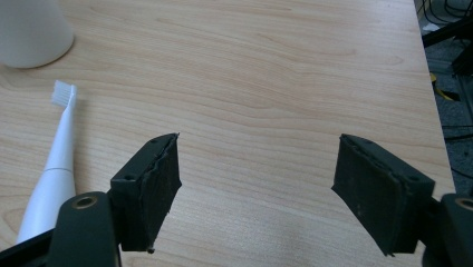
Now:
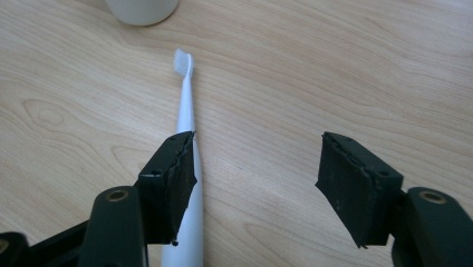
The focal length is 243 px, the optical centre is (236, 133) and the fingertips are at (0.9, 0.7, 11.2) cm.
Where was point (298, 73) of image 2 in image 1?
[193, 89]
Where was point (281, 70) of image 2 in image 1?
[176, 89]
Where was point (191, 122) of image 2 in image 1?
[66, 153]
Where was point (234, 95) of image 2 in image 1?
[125, 119]
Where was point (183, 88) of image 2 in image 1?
[61, 120]
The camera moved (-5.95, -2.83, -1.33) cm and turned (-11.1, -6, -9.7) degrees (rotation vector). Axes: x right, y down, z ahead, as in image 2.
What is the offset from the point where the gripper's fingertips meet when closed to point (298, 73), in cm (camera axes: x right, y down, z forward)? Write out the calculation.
In image 1: (193, 89)
Lens distortion: small
With the camera's turn undone = (193, 89) rotated by (11.1, 6, 9.7) degrees = (230, 34)
Shift in x = 230 - 298 = -68 px
Pixels from centre = 230 - 236 = -6 px
Depth = (focal length * move right - pixels from centre * move ahead) / shift = (243 * (-5.95) - (-6) * (-1.33)) / (-68) = (-1445.85 - 7.98) / (-68) = -1453.83 / (-68) = 21.4 cm
Right of the camera = (x - centre x) * depth / focal length = (298 - 236) * 21.4 / 243 = 5.5 cm
Down from the camera = (y - centre y) * depth / focal length = (73 - 133) * 21.4 / 243 = -5.3 cm
From the fingertips = (right, down, depth) - fingertips = (5.5, -5.3, 21.4) - (0.9, 0.7, 11.2) = (4.6, -6.0, 10.2) cm
Would the fingertips close on that exact spot? no
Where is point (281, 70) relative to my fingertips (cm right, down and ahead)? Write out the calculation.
In image 1: (176, 89)
Lens distortion: small
With the camera's turn undone = (176, 89) rotated by (11.1, 6, 9.7) degrees = (212, 32)
Shift in x = 212 - 281 = -69 px
Pixels from centre = 212 - 236 = -24 px
Depth = (focal length * move right - pixels from centre * move ahead) / shift = (243 * (-5.95) - (-24) * (-1.33)) / (-69) = (-1445.85 - 31.92) / (-69) = -1477.77 / (-69) = 21.4 cm
Right of the camera = (x - centre x) * depth / focal length = (281 - 236) * 21.4 / 243 = 4.0 cm
Down from the camera = (y - centre y) * depth / focal length = (70 - 133) * 21.4 / 243 = -5.5 cm
From the fingertips = (right, down, depth) - fingertips = (4.0, -5.5, 21.4) - (0.9, 0.7, 11.2) = (3.1, -6.2, 10.2) cm
Would the fingertips close on that exact spot? no
